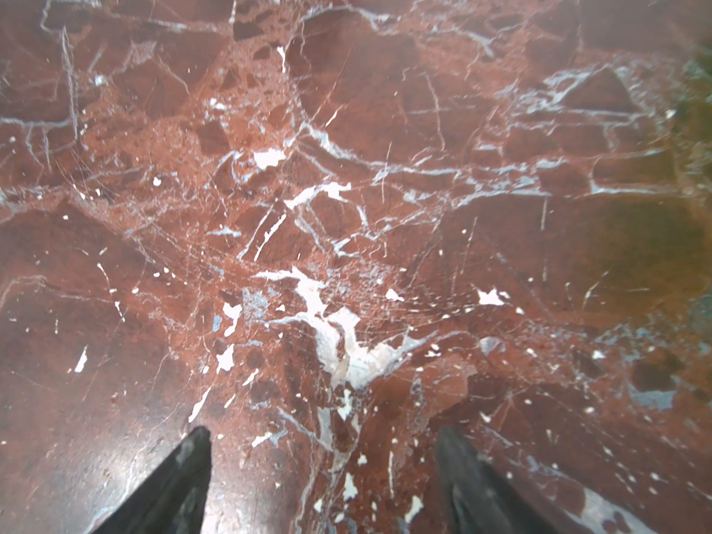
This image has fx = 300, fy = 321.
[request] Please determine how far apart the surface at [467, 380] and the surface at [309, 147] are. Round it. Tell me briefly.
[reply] Just about 6 inches.
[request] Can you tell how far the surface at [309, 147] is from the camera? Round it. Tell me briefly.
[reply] 8 inches.
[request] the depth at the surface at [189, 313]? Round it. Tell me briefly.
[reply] That's 6 inches.
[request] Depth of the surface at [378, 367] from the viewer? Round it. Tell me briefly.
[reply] I'd estimate 6 inches.
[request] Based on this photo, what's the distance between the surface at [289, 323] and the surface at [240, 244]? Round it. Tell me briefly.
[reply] Around 2 inches, point to point.
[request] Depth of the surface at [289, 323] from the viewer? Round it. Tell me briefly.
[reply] That's 6 inches.
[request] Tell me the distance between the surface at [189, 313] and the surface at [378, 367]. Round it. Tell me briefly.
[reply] About 4 inches, straight-line.
